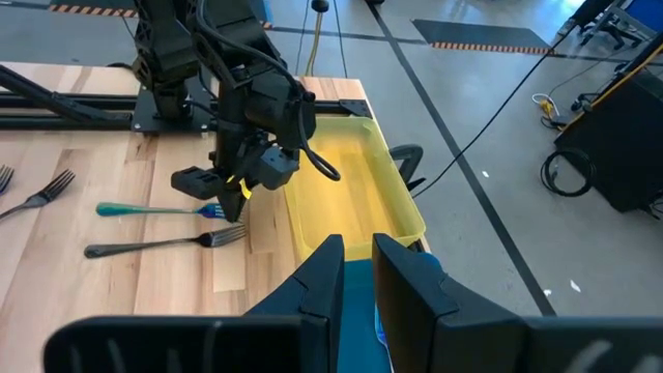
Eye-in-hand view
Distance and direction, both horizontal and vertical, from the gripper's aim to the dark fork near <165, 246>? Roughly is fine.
0.24 m left and 0.18 m down
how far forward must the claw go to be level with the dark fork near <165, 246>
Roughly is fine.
approximately 0.31 m
